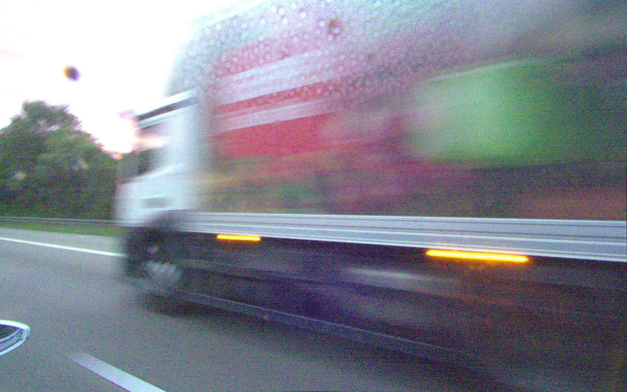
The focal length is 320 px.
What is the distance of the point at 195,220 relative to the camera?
4.10 metres

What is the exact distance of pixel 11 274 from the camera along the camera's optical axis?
7.29m

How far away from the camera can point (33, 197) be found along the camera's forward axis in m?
33.4

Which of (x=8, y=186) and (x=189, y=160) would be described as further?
(x=8, y=186)

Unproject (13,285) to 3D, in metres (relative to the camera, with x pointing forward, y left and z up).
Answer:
(6.23, 5.83, -1.56)

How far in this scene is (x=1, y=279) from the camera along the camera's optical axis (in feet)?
22.4

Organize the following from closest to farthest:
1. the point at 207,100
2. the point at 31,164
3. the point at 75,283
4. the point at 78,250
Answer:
the point at 207,100 < the point at 75,283 < the point at 78,250 < the point at 31,164

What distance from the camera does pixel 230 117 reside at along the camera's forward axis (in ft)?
12.7

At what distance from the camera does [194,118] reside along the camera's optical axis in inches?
170

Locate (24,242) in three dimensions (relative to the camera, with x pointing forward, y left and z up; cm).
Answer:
(1369, 1238, -165)

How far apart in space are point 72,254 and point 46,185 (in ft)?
95.3

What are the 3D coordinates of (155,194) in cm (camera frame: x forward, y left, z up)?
(490, 242, 11)

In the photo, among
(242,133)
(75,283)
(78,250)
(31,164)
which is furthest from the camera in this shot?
(31,164)

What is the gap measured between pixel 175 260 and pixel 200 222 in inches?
39.0

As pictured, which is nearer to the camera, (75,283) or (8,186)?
(75,283)

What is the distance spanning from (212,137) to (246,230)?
1.34 meters

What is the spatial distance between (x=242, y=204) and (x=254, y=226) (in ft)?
1.03

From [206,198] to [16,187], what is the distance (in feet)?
149

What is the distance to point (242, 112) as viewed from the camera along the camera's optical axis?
3534 millimetres

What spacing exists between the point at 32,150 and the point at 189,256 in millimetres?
41969

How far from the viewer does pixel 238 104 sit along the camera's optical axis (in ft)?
11.3

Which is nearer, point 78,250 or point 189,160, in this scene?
point 189,160

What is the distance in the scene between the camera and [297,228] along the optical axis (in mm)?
3110
